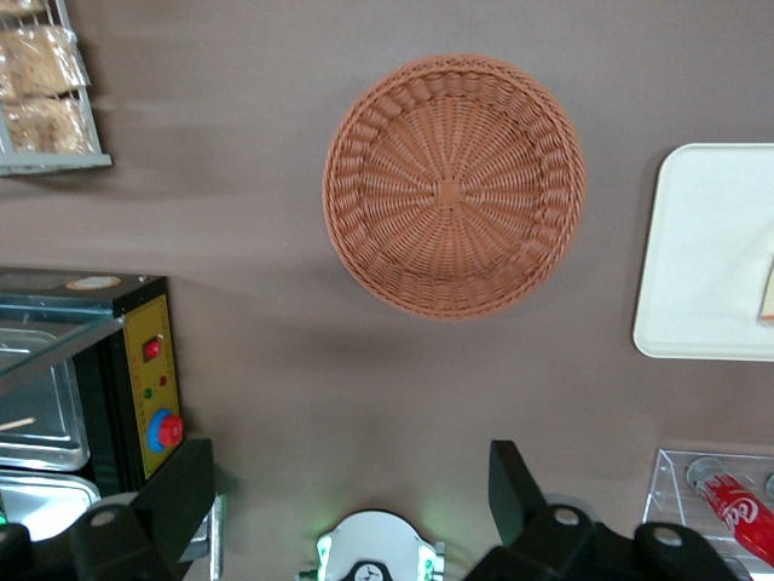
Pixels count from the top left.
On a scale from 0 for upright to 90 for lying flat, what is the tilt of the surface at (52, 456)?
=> 69 degrees
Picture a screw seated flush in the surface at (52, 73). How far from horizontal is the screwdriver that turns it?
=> 81 degrees
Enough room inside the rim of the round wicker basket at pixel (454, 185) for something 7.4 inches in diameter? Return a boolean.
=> true
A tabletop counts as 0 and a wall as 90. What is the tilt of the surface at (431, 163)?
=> 0 degrees
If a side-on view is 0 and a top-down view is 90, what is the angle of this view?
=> 73 degrees
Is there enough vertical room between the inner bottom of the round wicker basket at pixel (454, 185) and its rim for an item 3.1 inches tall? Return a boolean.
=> false
